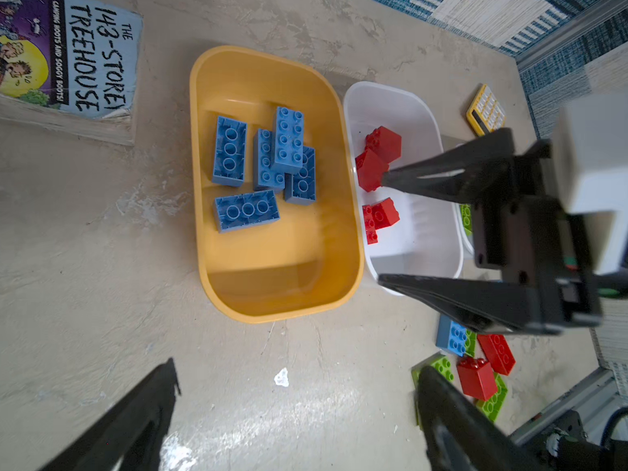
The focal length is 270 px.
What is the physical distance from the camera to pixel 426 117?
0.389 metres

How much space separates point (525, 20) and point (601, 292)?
750 millimetres

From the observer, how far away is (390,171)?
0.648 feet

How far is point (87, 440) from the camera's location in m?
0.062

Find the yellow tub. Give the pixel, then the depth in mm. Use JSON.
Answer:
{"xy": [281, 294], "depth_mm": 300}

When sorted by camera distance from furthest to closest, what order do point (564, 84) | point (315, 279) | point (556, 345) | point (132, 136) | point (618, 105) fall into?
point (564, 84), point (556, 345), point (315, 279), point (132, 136), point (618, 105)

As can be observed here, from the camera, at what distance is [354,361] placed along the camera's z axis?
1.107 feet

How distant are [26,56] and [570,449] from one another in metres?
0.809

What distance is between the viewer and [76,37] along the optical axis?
0.225 meters

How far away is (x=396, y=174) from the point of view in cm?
19.5

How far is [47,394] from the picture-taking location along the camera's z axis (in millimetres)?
200

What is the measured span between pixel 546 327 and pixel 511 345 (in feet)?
1.454

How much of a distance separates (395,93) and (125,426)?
0.402m

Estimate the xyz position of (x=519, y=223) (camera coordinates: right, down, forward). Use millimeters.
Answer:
(117, -7, 163)

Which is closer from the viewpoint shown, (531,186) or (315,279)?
(531,186)

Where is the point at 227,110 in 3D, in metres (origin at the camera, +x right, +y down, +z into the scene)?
(-0.101, -0.135, 0.303)

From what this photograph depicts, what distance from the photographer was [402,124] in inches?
16.16
